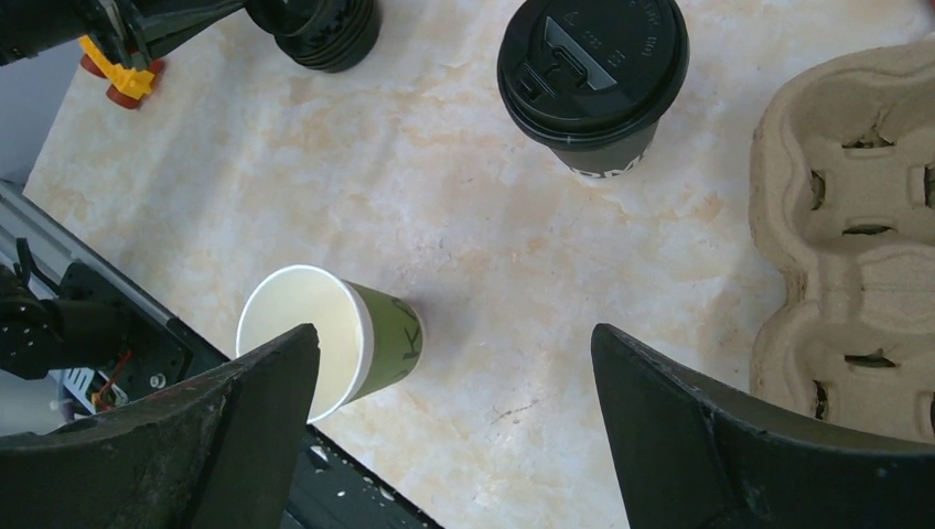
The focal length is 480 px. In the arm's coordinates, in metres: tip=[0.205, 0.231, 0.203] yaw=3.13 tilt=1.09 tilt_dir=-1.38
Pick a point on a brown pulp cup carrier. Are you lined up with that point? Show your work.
Brown pulp cup carrier: at (842, 165)
Going straight down, the gripper lands at: (558, 346)
Error right in the image: about 0.159 m
Error up in the image: about 0.092 m
Image right, in the arm's axes = (cos(yaw), sin(yaw)) = (cos(3.13), sin(3.13)) = (-1.000, 0.012)
Image up, in the arm's axes = (-sin(yaw), cos(yaw)) = (-0.012, -1.000)
Move = error right * image right + error up * image up = 0.159 * (-1.000, 0.012) + 0.092 * (-0.012, -1.000) = (-0.160, -0.090) m
Target = tip + move = (0.205, 0.231) + (-0.160, -0.090) = (0.045, 0.141) m
Distance to move = sqrt((-0.160)^2 + (-0.090)^2) = 0.184 m
Lined up (within 0.02 m)? 0.184 >= 0.02, so no
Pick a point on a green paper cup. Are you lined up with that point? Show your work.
Green paper cup: at (365, 322)
Going straight down, the gripper lands at: (558, 346)
Error right in the image: about -0.086 m
Error up in the image: about 0.011 m
Image right, in the arm's axes = (cos(yaw), sin(yaw)) = (cos(3.13), sin(3.13)) = (-1.000, 0.012)
Image up, in the arm's axes = (-sin(yaw), cos(yaw)) = (-0.012, -1.000)
Move = error right * image right + error up * image up = -0.086 * (-1.000, 0.012) + 0.011 * (-0.012, -1.000) = (0.086, -0.012) m
Target = tip + move = (0.205, 0.231) + (0.086, -0.012) = (0.291, 0.219) m
Distance to move = sqrt(0.086^2 + (-0.012)^2) = 0.087 m
Lined up (within 0.02 m)? 0.087 >= 0.02, so no
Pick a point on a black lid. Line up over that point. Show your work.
Black lid: at (592, 54)
Going straight down, the gripper lands at: (558, 346)
Error right in the image: about 0.040 m
Error up in the image: about 0.130 m
Image right, in the arm's axes = (cos(yaw), sin(yaw)) = (cos(3.13), sin(3.13)) = (-1.000, 0.012)
Image up, in the arm's axes = (-sin(yaw), cos(yaw)) = (-0.012, -1.000)
Move = error right * image right + error up * image up = 0.040 * (-1.000, 0.012) + 0.130 * (-0.012, -1.000) = (-0.042, -0.130) m
Target = tip + move = (0.205, 0.231) + (-0.042, -0.130) = (0.163, 0.101) m
Distance to move = sqrt((-0.042)^2 + (-0.130)^2) = 0.137 m
Lined up before the move (within 0.02 m)? 0.137 >= 0.02, so no
